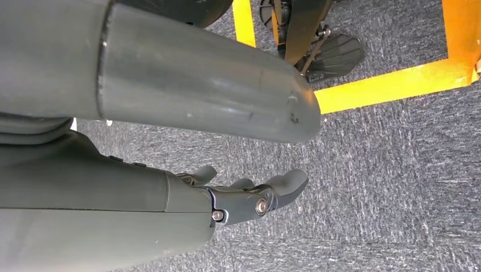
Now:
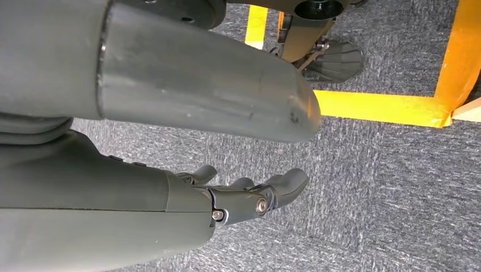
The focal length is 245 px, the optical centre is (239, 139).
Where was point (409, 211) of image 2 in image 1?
[470, 182]
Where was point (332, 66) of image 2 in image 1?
[333, 61]
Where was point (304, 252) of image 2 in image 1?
[367, 264]
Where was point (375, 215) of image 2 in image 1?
[432, 198]
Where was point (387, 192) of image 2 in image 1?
[437, 169]
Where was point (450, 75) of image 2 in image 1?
[457, 32]
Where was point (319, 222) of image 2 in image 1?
[373, 224]
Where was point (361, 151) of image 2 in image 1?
[391, 134]
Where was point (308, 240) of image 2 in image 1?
[367, 248]
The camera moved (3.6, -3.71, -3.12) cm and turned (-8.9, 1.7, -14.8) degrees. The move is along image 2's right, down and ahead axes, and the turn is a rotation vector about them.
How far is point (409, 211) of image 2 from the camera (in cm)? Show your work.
In image 1: (470, 182)
Lens distortion: small
With the camera's turn undone = (470, 182) rotated by (8.9, -1.7, 14.8) degrees = (437, 196)
Disparity in x = 437 − 409 = 28 px
Pixels from centre = 437 − 239 = 198 px
Depth = (focal length × move right − pixels from centre × move ahead) / disparity = (245 × 3.6 − 198 × (-3.12)) / 28 = (882 − (-617.76)) / 28 = 1499.76 / 28 = 53.6 cm
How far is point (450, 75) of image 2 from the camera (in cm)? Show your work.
In image 1: (457, 32)
Lens distortion: small
With the camera's turn undone = (457, 32) rotated by (8.9, -1.7, 14.8) degrees = (483, 50)
Disparity in x = 483 − 450 = 33 px
Pixels from centre = 483 − 239 = 244 px
Depth = (focal length × move right − pixels from centre × move ahead) / disparity = (245 × 3.6 − 244 × (-3.12)) / 33 = (882 − (-761.28)) / 33 = 1643.28 / 33 = 49.8 cm
